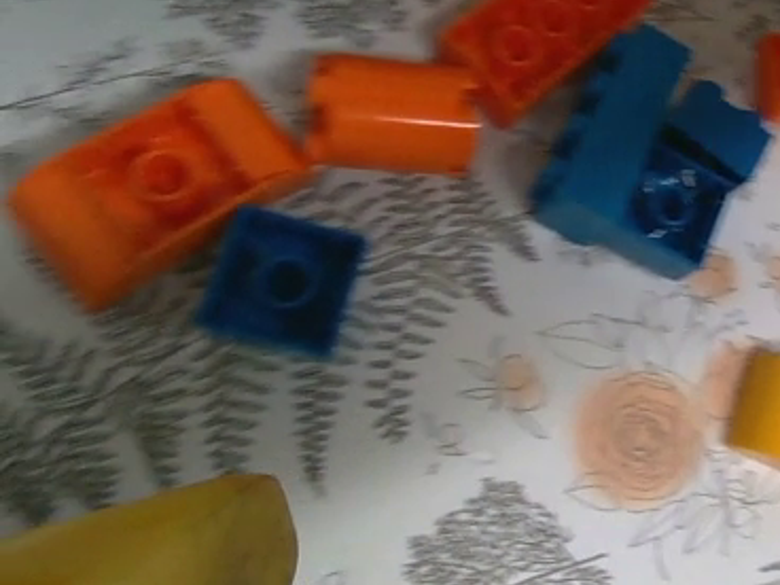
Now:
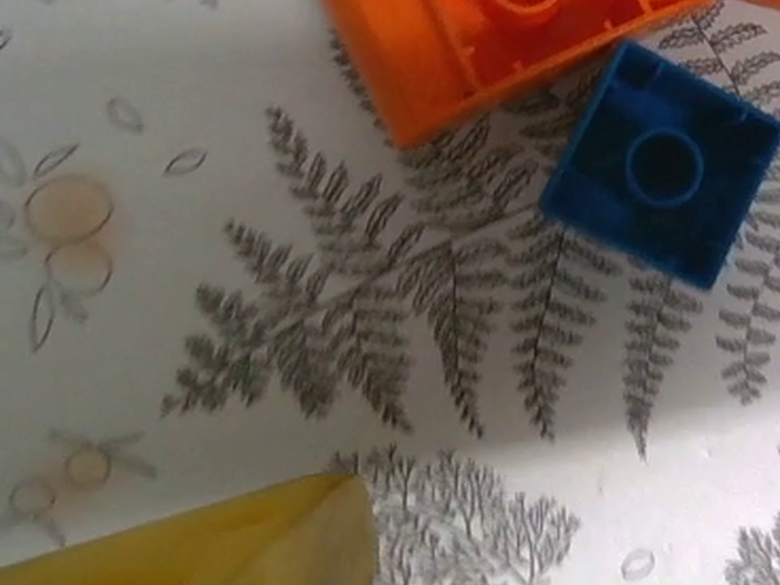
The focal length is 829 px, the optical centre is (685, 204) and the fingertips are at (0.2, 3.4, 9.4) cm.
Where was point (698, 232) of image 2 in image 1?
[321, 319]
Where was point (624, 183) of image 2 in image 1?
[261, 298]
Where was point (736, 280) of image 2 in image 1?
[374, 357]
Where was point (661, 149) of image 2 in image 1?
[284, 270]
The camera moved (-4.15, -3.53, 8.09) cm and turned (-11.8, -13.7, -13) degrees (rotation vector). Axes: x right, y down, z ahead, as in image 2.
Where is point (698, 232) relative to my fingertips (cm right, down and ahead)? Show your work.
Same point in image 1: (321, 319)
Lens distortion: small
With the camera's turn undone = (321, 319) rotated by (11.8, 13.7, 13) degrees = (541, 89)
Shift in x = 541 - 698 = -157 px
Pixels from centre = 541 - 685 = -144 px
Depth = (focal length × move right - pixels from centre × move ahead) / shift = (829 × (-4.15) - (-144) × 8.09) / (-157) = (-3440.35 - (-1164.96)) / (-157) = -2275.39 / (-157) = 14.5 cm
Right of the camera = (x - centre x) × depth / focal length = (698 - 685) × 14.5 / 829 = 0.2 cm
Down from the camera = (y - centre y) × depth / focal length = (232 - 204) × 14.5 / 829 = 0.5 cm
Offset = (right, down, depth) - fingertips = (0.2, 0.5, 14.5) - (0.2, 3.4, 9.4) = (0.0, -2.9, 5.1) cm
Would the fingertips close on that exact spot? no
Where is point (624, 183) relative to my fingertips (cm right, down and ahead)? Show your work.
Same point in image 1: (261, 298)
Lens distortion: small
With the camera's turn undone = (261, 298) rotated by (11.8, 13.7, 13) degrees = (494, 58)
Shift in x = 494 - 624 = -130 px
Pixels from centre = 494 - 685 = -191 px
Depth = (focal length × move right - pixels from centre × move ahead) / shift = (829 × (-4.15) - (-191) × 8.09) / (-130) = (-3440.35 - (-1545.19)) / (-130) = -1895.16 / (-130) = 14.6 cm
Right of the camera = (x - centre x) × depth / focal length = (624 - 685) × 14.6 / 829 = -1.1 cm
Down from the camera = (y - centre y) × depth / focal length = (183 - 204) × 14.6 / 829 = -0.4 cm
Offset = (right, down, depth) - fingertips = (-1.1, -0.4, 14.6) - (0.2, 3.4, 9.4) = (-1.3, -3.8, 5.2) cm
Would the fingertips close on that exact spot? no
